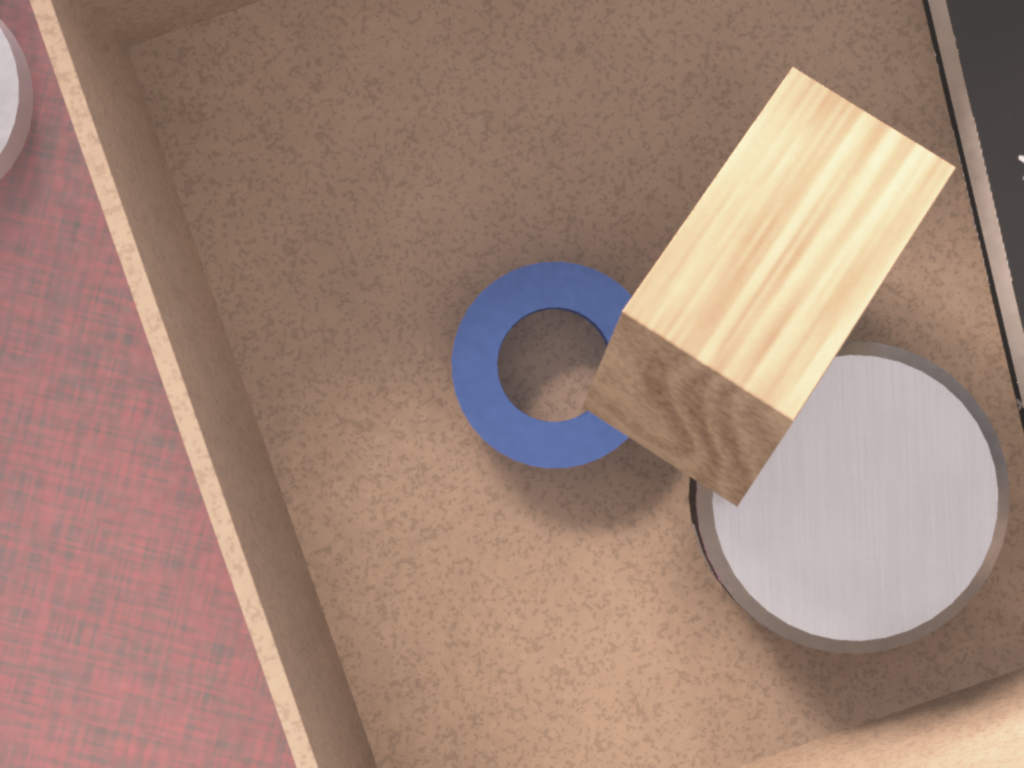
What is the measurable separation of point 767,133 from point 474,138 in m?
0.111

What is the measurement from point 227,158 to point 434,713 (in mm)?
169

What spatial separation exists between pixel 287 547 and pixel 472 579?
59 mm

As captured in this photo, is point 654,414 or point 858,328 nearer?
point 654,414

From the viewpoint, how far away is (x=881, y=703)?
2.100 ft

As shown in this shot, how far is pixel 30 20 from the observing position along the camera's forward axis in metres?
0.643

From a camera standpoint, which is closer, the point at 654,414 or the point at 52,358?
the point at 654,414

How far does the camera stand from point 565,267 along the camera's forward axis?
0.621 metres

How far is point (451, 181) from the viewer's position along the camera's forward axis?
25.20 inches

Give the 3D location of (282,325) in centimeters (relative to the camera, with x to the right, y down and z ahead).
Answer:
(-6.5, -1.7, 64.0)

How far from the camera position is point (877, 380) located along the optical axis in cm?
60.5

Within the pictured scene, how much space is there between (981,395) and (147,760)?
26.0cm

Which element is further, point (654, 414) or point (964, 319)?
point (964, 319)

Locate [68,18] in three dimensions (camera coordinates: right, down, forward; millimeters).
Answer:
(-107, -88, 542)

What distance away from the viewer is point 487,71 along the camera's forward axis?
2.100 ft

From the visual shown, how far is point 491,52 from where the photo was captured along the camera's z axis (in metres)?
0.640

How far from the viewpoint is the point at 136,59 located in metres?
0.640
